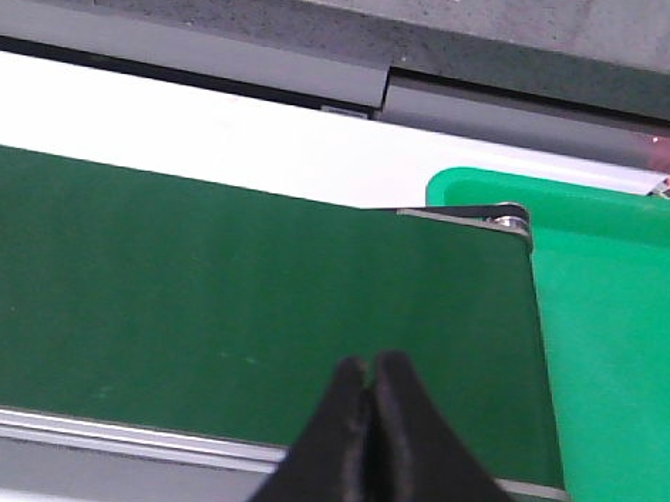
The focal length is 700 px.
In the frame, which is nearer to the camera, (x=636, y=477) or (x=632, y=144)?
(x=636, y=477)

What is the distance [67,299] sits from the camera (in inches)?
12.59

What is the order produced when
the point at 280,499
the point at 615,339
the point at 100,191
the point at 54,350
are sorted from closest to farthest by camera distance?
the point at 280,499, the point at 54,350, the point at 100,191, the point at 615,339

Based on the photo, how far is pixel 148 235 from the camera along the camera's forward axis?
35.2 centimetres

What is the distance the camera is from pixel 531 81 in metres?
0.517

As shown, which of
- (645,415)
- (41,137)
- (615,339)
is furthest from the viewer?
(41,137)

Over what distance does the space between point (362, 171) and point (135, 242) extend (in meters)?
0.214

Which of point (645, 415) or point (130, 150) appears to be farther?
point (130, 150)

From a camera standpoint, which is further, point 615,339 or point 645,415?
point 615,339

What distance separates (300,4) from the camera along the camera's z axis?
0.493 meters

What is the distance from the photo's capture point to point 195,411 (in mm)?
292

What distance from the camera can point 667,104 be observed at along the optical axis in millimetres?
518

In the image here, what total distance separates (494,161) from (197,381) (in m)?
0.336

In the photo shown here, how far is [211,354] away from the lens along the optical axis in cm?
31.2

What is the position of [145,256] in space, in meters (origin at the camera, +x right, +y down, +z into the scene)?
(-0.091, 0.003, 0.343)

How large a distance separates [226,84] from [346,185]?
14.0 cm

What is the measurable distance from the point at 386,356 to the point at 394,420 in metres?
0.023

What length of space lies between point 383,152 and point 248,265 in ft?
0.726

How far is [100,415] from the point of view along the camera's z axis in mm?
286

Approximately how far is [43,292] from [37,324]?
18 millimetres

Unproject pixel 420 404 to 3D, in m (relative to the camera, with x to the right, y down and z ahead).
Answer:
(0.011, 0.020, 0.094)

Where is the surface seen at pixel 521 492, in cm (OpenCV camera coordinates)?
(7.6, 9.8, 28.8)

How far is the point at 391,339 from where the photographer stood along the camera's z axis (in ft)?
1.088
